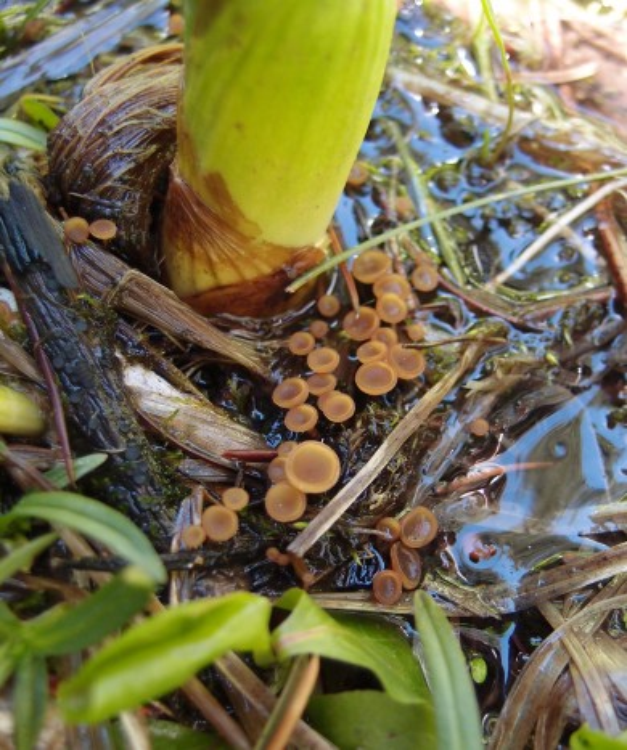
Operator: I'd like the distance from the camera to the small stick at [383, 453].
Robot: Around 6.7 in.
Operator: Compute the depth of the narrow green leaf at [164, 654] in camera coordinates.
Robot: Around 4.9 in.
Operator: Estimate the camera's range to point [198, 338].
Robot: Around 6.8 in.
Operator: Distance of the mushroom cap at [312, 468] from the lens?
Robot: Around 6.3 in.
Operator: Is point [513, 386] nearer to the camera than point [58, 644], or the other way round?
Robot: Point [58, 644].
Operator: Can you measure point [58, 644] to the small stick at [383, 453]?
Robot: Around 2.3 in.
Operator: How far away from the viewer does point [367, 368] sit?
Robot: Around 6.9 in.
